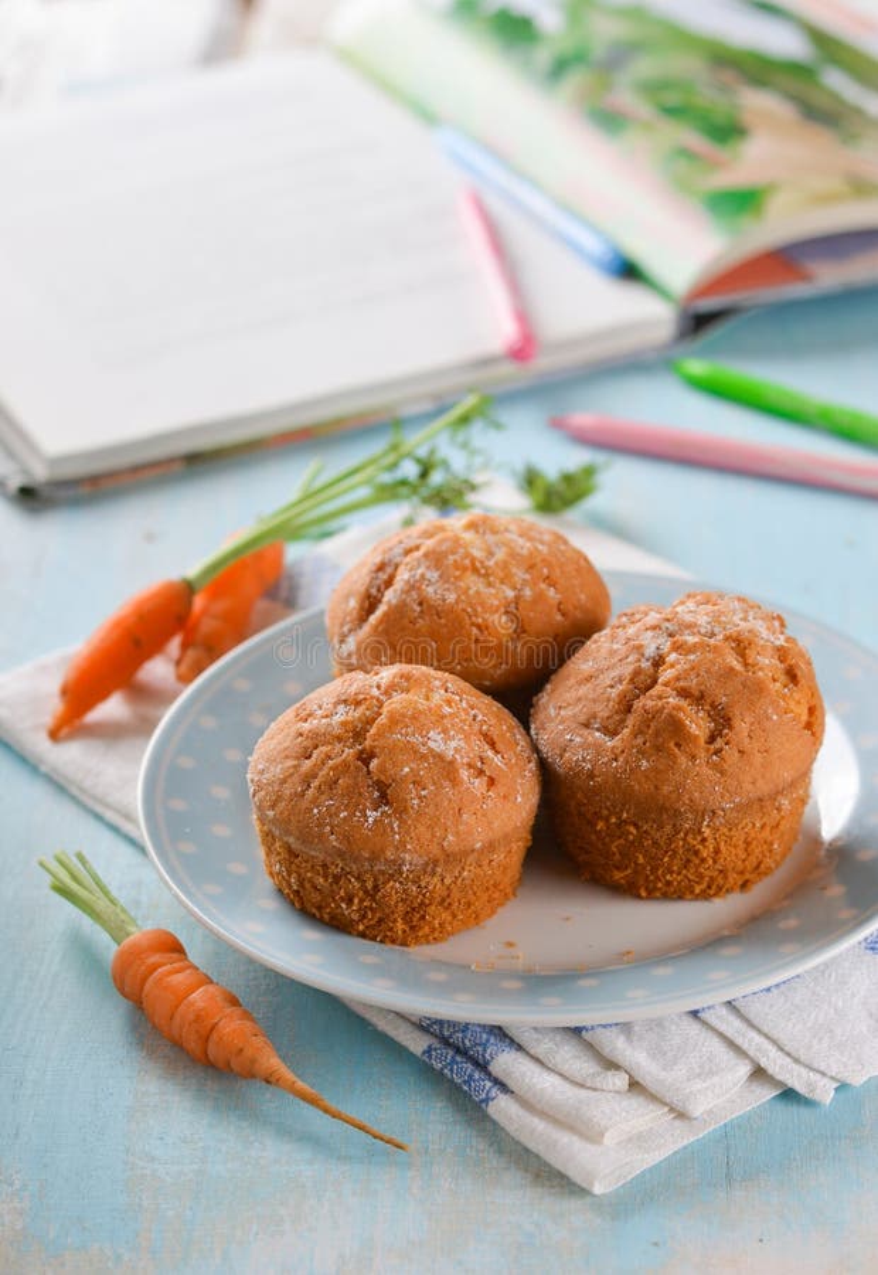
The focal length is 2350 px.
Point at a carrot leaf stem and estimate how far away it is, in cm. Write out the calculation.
Pixel: (337, 488)
Opposite edges: (187, 578), (487, 403)
Size in the image = sqrt((487 - 187)^2 + (578 - 403)^2) = 347 px
Physical size ≈ 10.2 cm
Distance = focal length * physical size / size in the image = 2350 * 10.2 / 347 = 69.1 cm
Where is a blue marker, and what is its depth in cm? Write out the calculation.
Pixel: (531, 200)
Opposite edges: (435, 129), (625, 269)
Size in the image = sqrt((625 - 435)^2 + (269 - 129)^2) = 236 px
Physical size ≈ 9.0 cm
Distance = focal length * physical size / size in the image = 2350 * 9.0 / 236 = 89.6 cm
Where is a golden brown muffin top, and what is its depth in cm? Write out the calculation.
Pixel: (394, 769)
Opposite edges: (249, 769), (538, 769)
Size in the image = 538 - 249 = 289 px
Physical size ≈ 6.7 cm
Distance = focal length * physical size / size in the image = 2350 * 6.7 / 289 = 54.5 cm
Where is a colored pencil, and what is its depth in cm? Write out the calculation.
Pixel: (499, 279)
Opposite edges: (468, 190), (527, 361)
Size in the image = sqrt((527 - 468)^2 + (361 - 190)^2) = 181 px
Physical size ≈ 6.5 cm
Distance = focal length * physical size / size in the image = 2350 * 6.5 / 181 = 84.4 cm
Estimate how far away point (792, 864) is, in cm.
57.3
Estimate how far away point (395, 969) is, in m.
0.535
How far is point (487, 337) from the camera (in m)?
0.823
